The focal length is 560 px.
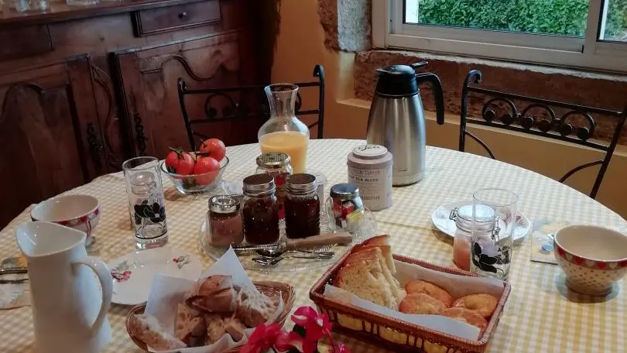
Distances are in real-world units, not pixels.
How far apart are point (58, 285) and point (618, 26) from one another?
1.84m

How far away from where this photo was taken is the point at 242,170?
147cm

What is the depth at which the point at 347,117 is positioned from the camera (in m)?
2.41

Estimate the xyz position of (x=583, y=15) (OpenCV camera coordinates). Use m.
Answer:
(0.92, -0.55, 1.93)

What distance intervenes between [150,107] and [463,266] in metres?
1.60

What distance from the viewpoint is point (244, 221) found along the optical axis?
3.49ft

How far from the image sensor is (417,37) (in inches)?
91.1

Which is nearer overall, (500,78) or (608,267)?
(608,267)

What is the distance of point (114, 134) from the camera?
215 cm

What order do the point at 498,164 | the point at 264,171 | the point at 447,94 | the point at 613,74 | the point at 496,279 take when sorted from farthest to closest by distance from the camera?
the point at 447,94, the point at 613,74, the point at 498,164, the point at 264,171, the point at 496,279

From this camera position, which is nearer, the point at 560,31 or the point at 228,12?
the point at 560,31

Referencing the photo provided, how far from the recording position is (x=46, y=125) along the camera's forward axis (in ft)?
6.40

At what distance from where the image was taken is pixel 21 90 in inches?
73.0

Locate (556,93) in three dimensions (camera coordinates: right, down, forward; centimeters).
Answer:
(84, -29, 194)

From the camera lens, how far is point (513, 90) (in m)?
2.04

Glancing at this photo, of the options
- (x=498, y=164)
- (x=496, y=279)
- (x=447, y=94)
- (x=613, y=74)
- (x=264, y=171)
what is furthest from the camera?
(x=447, y=94)

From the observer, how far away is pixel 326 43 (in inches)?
93.5

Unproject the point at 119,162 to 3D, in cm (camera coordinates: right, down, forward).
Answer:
(-76, -5, 220)

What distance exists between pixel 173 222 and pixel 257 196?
0.27 meters

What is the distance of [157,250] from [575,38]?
1600 mm

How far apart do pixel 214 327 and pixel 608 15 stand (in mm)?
1724

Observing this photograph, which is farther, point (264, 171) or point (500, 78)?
point (500, 78)

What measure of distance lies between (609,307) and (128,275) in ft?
2.62
